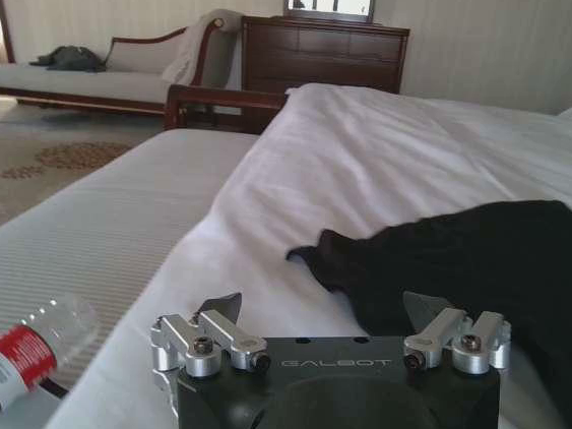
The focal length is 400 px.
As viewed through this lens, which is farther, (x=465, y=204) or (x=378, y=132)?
(x=378, y=132)

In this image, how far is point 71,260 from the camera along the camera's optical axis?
2.153ft

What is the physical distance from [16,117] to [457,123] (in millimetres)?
3391

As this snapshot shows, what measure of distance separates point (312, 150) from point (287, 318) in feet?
1.480

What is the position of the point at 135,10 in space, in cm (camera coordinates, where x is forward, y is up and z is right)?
(321.6, 163.2, -120.2)

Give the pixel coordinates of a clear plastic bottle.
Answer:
[21, 356]

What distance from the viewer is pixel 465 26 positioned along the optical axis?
2979mm

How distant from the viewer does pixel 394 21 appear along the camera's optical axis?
3.029 m

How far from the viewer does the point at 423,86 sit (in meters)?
3.192

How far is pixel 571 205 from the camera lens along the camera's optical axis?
0.540m

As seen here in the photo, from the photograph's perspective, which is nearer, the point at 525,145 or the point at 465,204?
the point at 465,204

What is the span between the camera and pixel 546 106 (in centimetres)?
312.7

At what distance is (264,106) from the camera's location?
58.08 inches

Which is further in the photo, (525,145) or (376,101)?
(376,101)

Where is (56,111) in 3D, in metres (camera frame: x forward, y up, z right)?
(3.435, 0.874, -1.940)

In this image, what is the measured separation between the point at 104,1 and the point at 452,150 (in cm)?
344.1

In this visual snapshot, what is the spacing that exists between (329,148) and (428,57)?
2.851 meters

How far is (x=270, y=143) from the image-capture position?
78.6cm
